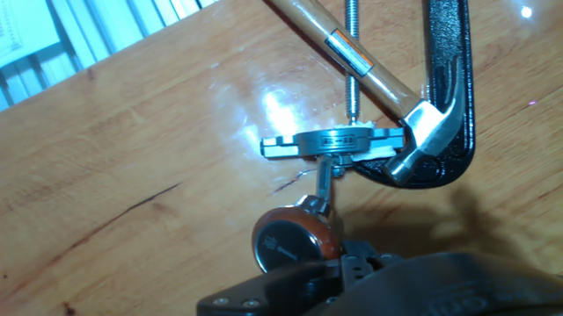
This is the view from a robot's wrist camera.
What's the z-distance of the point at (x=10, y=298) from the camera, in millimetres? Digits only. 467
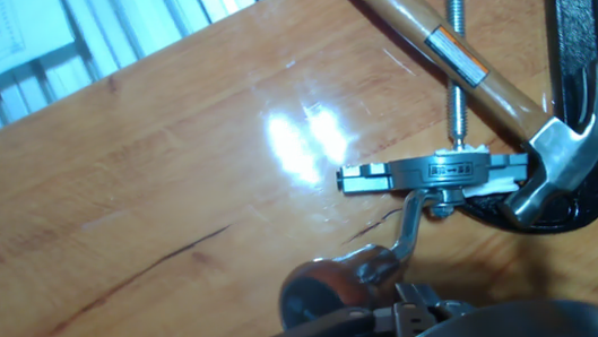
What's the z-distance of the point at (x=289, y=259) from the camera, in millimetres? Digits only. 443
